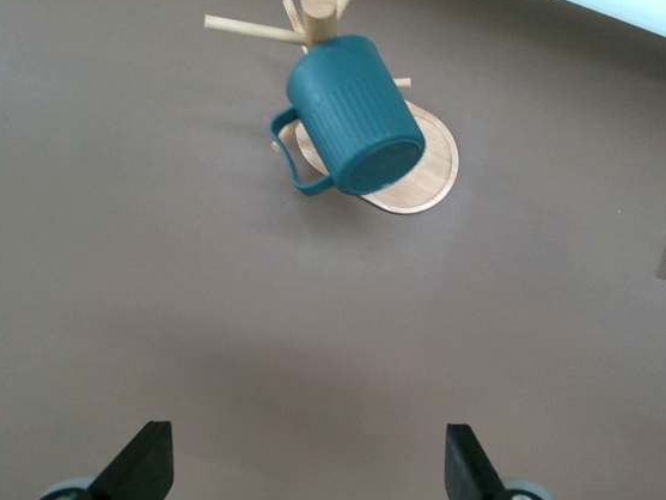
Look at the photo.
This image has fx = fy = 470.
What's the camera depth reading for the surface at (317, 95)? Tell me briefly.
Depth: 35.1 cm.
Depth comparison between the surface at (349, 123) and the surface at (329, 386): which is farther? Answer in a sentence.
I think the surface at (329, 386).
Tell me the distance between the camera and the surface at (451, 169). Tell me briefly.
59.1 cm.
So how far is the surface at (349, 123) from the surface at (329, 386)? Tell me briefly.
roughly 37.9 cm
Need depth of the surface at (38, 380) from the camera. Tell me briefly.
Approximately 60.3 cm.
